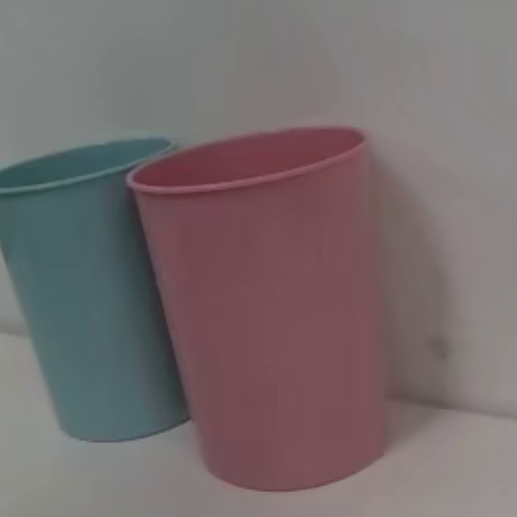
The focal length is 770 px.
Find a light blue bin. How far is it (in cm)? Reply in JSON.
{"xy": [89, 286], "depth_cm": 58.5}
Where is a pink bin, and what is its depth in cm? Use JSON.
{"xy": [271, 306], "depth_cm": 47.9}
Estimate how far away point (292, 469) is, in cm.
53.4
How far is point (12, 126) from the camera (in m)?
0.768
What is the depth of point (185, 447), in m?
0.627
